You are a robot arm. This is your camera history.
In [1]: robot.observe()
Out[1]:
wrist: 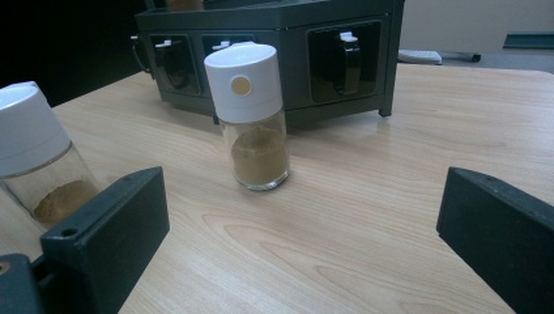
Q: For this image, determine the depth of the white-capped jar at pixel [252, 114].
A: 23.6 cm
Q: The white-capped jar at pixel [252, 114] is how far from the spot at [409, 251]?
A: 16.3 cm
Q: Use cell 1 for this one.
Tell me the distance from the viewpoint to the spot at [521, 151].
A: 29.6 cm
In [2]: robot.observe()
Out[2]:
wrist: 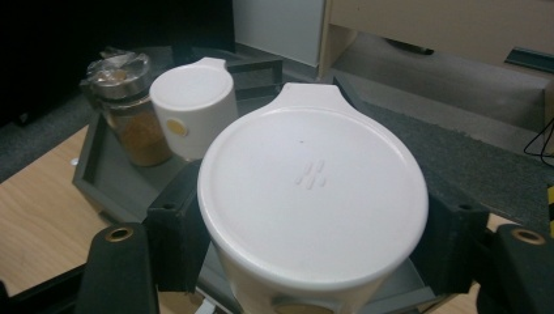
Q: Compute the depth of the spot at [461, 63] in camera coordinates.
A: 193.7 cm
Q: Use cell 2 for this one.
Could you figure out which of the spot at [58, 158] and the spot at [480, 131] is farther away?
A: the spot at [480, 131]
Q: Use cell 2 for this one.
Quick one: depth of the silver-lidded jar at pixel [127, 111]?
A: 26.7 cm
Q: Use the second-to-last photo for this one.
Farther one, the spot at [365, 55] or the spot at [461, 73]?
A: the spot at [461, 73]
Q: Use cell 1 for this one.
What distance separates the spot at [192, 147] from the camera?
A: 38.7 cm
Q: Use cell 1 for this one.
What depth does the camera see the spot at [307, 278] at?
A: 20.9 cm
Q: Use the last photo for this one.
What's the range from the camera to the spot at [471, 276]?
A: 7.8 cm
